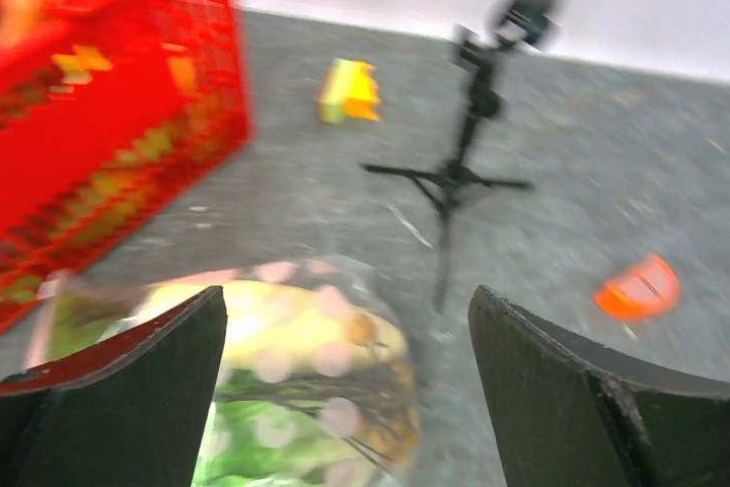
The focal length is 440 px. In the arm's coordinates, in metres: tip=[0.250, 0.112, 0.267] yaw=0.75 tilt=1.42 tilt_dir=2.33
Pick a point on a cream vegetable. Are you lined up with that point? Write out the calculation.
Cream vegetable: at (280, 325)
Where the gripper would land if lowered vertically: (359, 395)
Error right in the image ≈ -0.053 m
Error up in the image ≈ 0.044 m
Image right, in the arm's axes = (cos(yaw), sin(yaw)) = (cos(0.75), sin(0.75)) = (0.732, 0.682)
Image up, in the arm's axes = (-sin(yaw), cos(yaw)) = (-0.682, 0.732)
Move = error right * image right + error up * image up = -0.053 * (0.732, 0.682) + 0.044 * (-0.682, 0.732) = (-0.069, -0.004) m
Goal = tip + move = (0.250, 0.112) + (-0.069, -0.004) = (0.181, 0.108) m
Length of the move = sqrt((-0.069)^2 + (-0.004)^2) = 0.069 m
Lined up (within 0.02 m)? 0.069 >= 0.02, so no
